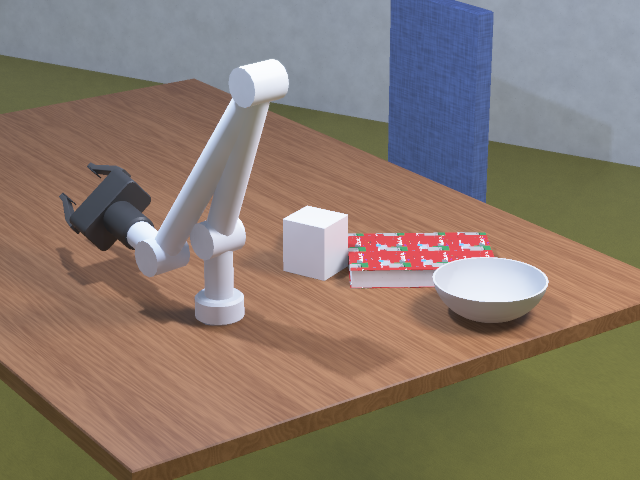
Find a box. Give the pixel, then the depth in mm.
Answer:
(315, 243), 2351 mm

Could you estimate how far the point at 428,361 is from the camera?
2112 millimetres

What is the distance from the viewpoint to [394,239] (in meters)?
2.44

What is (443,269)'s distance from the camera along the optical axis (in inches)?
89.90

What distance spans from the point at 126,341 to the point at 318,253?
34.3 cm

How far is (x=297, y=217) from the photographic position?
7.790ft

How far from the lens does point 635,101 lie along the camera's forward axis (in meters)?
4.67

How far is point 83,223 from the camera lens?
231.7 cm

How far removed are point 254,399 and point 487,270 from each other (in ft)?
1.56

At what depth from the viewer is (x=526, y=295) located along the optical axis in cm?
227.3

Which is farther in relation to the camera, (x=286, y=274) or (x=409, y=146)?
(x=409, y=146)

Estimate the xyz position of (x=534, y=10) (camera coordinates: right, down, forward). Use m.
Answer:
(0.642, -0.687, 4.740)

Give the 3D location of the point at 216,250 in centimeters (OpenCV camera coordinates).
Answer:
(-14.2, 1.4, 217.0)

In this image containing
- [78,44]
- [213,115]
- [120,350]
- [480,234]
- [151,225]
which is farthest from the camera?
[78,44]

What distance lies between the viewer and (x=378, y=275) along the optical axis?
2.33 metres

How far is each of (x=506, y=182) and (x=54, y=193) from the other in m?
2.12

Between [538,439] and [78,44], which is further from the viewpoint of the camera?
[78,44]

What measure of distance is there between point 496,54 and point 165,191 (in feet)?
7.61
